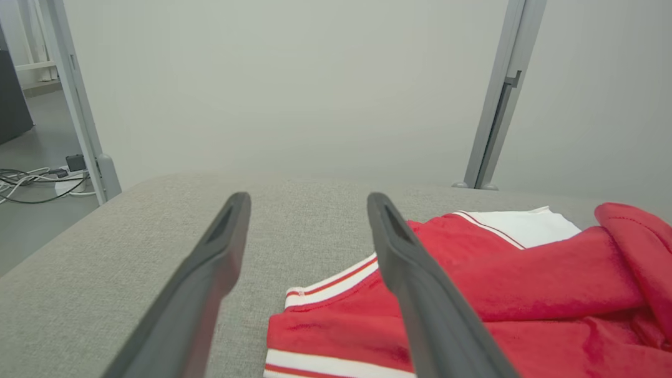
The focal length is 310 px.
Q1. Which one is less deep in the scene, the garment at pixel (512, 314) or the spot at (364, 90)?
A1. the garment at pixel (512, 314)

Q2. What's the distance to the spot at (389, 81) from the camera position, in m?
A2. approx. 0.656 m

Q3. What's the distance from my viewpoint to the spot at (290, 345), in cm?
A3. approx. 20.6 cm

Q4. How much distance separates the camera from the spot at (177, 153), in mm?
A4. approx. 784 mm

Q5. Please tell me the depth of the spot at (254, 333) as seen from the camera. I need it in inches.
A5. approx. 8.7 in

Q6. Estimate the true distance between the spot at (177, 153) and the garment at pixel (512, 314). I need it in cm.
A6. approx. 80.6 cm

